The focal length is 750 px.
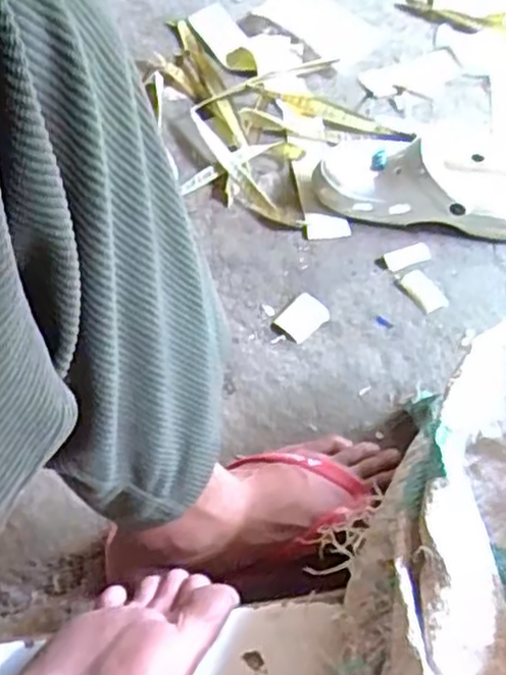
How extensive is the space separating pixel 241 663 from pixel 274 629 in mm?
28

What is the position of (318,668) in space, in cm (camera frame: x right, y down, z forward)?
(3.9, 19.6, 45.0)

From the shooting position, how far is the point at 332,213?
30.49 inches

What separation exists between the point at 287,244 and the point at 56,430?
518 mm

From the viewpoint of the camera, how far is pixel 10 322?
0.242m

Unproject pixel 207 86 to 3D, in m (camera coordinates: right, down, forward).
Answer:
(-0.053, -0.294, 0.866)

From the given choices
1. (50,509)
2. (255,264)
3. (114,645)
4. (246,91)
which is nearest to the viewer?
(114,645)

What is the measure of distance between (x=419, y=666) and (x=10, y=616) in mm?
351

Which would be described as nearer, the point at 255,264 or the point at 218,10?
the point at 255,264

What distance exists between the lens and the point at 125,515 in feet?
1.498

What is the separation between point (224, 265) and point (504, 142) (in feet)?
1.143

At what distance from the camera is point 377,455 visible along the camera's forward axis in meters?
0.613

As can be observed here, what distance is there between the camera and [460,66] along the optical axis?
0.876 m

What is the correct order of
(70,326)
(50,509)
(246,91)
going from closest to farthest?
(70,326) → (50,509) → (246,91)

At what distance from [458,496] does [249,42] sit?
661 mm

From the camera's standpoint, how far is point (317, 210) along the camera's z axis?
78.2 centimetres

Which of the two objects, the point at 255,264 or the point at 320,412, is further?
the point at 255,264

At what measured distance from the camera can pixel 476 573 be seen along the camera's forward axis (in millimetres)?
401

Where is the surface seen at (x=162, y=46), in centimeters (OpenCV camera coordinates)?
(-11.1, -35.7, 91.1)

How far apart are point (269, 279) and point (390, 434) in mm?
197

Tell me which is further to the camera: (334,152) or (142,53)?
(142,53)

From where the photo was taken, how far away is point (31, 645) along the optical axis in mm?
467

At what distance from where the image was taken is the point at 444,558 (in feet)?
1.311
